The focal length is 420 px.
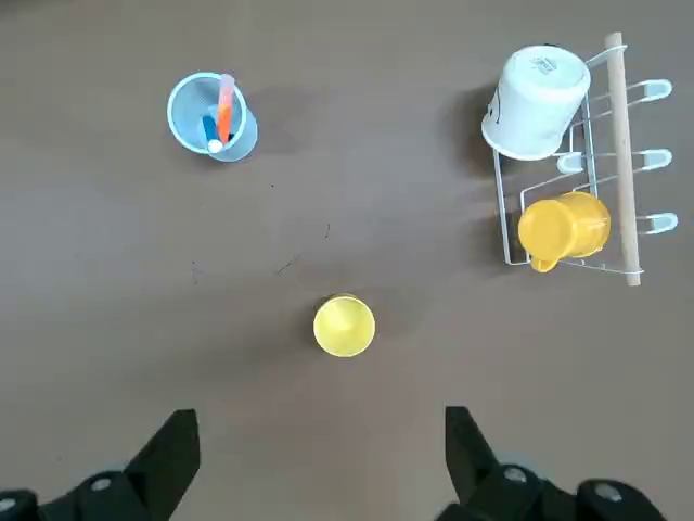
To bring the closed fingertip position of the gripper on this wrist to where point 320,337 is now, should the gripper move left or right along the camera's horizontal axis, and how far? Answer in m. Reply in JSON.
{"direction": "left", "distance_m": 0.027}

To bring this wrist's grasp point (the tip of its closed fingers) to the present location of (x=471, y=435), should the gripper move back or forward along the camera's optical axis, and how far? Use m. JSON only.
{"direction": "back", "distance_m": 0.040}

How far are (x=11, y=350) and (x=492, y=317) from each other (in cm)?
69.2

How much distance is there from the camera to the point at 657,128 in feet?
1.874

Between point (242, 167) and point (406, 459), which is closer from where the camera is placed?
point (242, 167)

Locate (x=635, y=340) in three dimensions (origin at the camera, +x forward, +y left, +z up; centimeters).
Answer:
(60.6, -41.8, -11.3)

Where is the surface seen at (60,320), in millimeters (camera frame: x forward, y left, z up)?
(593, 411, -83)

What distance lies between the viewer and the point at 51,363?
600 mm

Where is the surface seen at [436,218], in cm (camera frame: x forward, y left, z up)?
(58.4, -12.2, 6.1)

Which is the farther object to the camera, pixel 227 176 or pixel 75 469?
pixel 75 469

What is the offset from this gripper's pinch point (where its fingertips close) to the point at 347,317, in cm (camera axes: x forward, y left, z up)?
(41.6, -0.7, -2.0)

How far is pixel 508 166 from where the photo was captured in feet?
1.884

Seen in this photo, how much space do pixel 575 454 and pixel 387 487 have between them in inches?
11.26

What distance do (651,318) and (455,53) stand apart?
467 millimetres

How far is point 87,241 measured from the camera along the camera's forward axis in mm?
582

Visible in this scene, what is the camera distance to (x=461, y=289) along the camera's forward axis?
59.6 centimetres

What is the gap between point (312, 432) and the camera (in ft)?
2.027

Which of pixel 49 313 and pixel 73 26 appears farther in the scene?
pixel 49 313

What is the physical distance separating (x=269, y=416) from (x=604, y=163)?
0.594 metres

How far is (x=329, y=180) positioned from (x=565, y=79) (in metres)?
0.300

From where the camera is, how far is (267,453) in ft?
2.035

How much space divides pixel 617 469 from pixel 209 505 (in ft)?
2.024

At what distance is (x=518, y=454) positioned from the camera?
624 millimetres

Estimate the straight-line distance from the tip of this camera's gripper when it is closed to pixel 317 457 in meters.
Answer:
0.524

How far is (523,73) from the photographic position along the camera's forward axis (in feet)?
1.392
